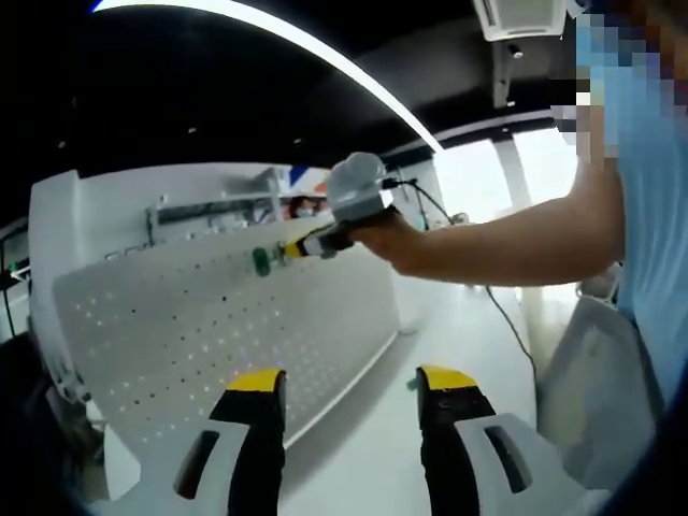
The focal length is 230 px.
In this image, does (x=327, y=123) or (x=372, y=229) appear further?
(x=327, y=123)

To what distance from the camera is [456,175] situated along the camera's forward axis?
4.757 meters

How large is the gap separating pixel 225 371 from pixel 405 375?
0.366m

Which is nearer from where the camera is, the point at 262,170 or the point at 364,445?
the point at 364,445

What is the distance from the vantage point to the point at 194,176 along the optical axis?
2.299 meters

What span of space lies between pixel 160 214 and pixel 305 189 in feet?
8.714

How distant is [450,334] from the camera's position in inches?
21.84

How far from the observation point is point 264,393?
7.7 centimetres

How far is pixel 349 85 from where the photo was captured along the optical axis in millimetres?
2231

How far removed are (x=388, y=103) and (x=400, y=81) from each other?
58.2 centimetres

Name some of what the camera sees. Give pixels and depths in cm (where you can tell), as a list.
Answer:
- dark ceiling (214,97): 151.1 cm
- curved white light strip (323,54)

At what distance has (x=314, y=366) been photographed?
0.386 meters

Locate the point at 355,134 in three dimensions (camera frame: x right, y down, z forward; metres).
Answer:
(0.138, -2.304, 3.667)

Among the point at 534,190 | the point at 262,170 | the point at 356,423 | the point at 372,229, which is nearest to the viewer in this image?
the point at 372,229

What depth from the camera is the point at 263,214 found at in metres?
3.151

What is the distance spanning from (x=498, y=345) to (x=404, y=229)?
406 mm

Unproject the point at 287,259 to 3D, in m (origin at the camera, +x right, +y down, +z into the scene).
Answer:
(-0.101, -0.006, 0.375)

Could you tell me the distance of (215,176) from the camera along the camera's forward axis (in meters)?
2.566
